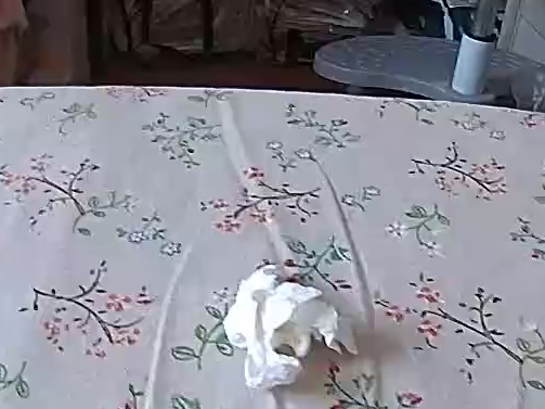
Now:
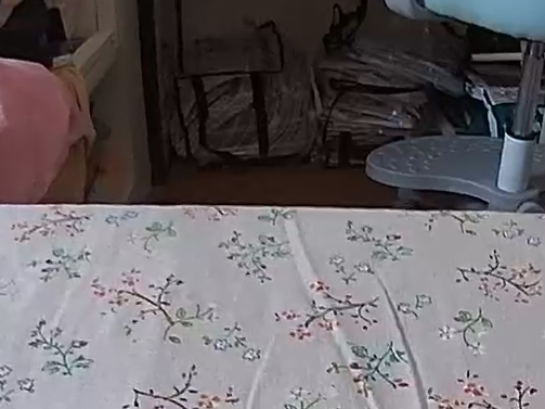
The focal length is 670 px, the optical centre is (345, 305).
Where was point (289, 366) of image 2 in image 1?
[214, 262]
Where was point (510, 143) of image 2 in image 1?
[468, 45]
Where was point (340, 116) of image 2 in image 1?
[290, 13]
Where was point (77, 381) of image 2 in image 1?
out of view
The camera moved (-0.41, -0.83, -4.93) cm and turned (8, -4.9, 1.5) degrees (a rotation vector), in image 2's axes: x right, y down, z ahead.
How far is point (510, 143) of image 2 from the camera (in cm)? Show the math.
In image 1: (468, 45)
Lens distortion: too large to triangulate
Depth ≈ 98.6 cm
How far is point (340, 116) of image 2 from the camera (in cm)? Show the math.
In image 1: (290, 13)
Lens distortion: too large to triangulate
Depth ≈ 146.3 cm
